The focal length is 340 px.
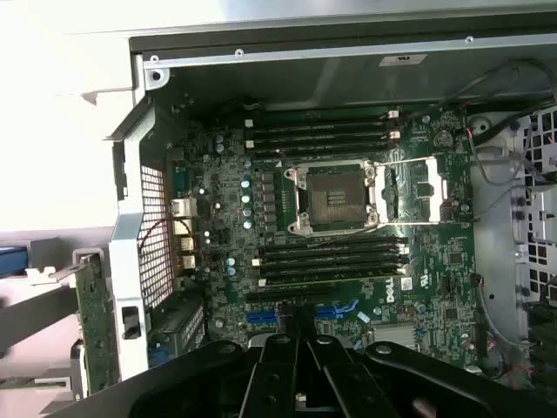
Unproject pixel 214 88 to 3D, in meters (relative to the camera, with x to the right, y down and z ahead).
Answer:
(-0.051, -0.100, 0.274)

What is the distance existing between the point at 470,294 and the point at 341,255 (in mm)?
145

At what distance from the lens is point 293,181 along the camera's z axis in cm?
35.1

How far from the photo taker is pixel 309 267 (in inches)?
13.87

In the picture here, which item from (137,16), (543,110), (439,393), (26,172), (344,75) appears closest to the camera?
(439,393)

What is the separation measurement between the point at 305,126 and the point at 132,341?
0.25 metres

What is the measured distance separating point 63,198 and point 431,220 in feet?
1.24

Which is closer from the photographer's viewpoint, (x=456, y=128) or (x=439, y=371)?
(x=439, y=371)

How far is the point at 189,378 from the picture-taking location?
0.282ft

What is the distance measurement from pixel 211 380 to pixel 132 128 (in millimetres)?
174

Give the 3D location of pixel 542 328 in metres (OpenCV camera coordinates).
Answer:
(0.237, 0.103, 0.302)

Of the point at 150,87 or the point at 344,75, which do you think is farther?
the point at 344,75

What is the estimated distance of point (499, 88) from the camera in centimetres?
32.6

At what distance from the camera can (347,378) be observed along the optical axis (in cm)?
8.4

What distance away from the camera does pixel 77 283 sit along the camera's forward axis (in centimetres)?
28.6

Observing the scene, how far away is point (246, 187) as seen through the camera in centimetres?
35.0

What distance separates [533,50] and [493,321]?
275mm

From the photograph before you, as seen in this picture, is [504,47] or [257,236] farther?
[257,236]

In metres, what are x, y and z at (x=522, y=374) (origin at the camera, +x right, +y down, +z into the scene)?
(0.257, 0.169, 0.356)

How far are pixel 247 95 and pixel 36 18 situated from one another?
0.16 metres

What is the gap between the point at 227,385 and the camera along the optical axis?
0.10 m

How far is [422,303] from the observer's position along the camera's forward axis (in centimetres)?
35.8

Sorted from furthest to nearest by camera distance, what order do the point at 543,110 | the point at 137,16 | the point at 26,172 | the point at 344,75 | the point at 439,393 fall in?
the point at 26,172, the point at 543,110, the point at 344,75, the point at 137,16, the point at 439,393
